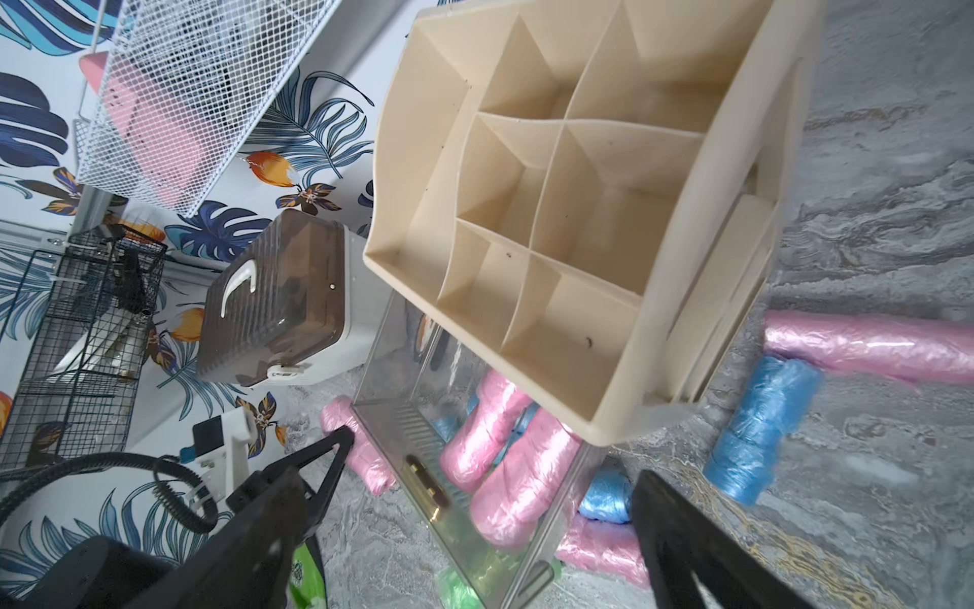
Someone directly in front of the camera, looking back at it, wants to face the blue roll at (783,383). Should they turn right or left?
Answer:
left
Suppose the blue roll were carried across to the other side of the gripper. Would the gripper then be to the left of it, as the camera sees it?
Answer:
no
